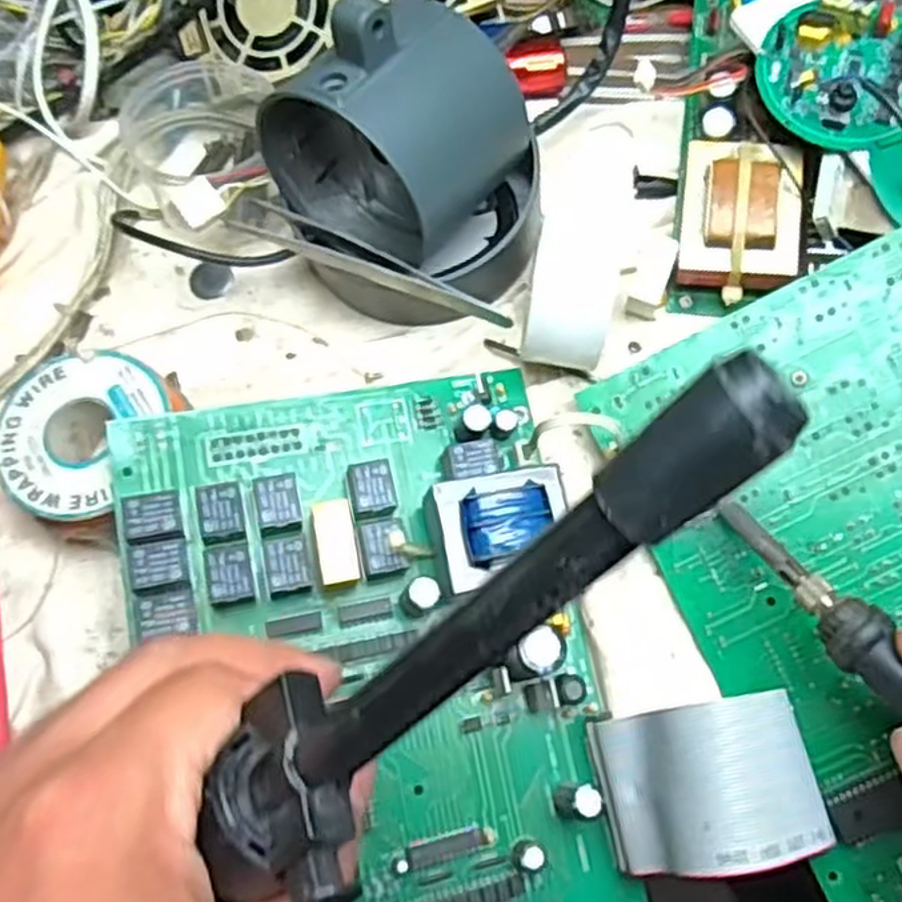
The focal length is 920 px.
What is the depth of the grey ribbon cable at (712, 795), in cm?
31.3
